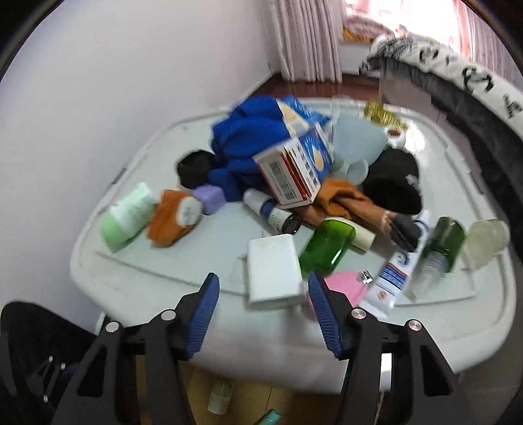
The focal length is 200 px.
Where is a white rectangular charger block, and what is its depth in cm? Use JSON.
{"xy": [273, 264], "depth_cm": 15.4}
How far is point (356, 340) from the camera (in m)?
0.06
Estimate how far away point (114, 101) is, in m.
0.38
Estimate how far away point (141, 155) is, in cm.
34.9
